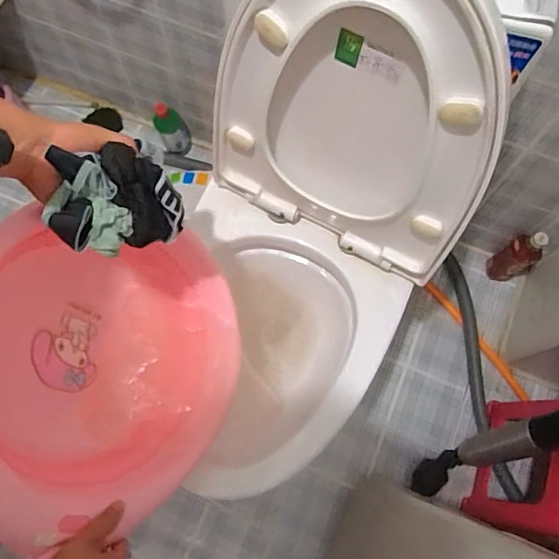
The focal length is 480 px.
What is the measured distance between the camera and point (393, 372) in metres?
1.13

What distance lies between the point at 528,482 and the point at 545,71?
81.1 cm

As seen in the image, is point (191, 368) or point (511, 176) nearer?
point (191, 368)

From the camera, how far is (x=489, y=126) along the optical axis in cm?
50.0

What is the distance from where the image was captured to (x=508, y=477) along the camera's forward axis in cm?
101.8

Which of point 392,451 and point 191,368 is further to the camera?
point 392,451

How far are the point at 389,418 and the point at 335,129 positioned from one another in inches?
28.56

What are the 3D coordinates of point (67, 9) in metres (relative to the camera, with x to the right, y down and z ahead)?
(-0.469, -0.596, 1.063)

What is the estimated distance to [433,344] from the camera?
3.742ft

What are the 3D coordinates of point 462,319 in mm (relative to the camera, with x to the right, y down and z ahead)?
(438, 95, 1143)

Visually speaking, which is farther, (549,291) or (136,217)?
(549,291)

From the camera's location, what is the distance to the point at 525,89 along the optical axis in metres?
0.73

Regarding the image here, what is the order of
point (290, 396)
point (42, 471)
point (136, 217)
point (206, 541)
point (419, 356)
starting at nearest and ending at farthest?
point (136, 217), point (42, 471), point (290, 396), point (206, 541), point (419, 356)

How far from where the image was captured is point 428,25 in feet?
1.43

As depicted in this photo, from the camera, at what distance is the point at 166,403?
652mm

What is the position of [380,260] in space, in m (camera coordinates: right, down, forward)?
(0.159, -0.030, 0.750)

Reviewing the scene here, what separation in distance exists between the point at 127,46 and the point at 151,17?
156mm

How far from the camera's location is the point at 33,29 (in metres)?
1.17

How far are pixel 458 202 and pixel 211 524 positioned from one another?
83.5 cm

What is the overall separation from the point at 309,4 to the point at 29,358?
0.53 meters

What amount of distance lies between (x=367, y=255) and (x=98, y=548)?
0.52 meters

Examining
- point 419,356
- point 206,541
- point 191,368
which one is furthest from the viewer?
point 419,356

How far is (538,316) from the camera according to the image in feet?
3.42
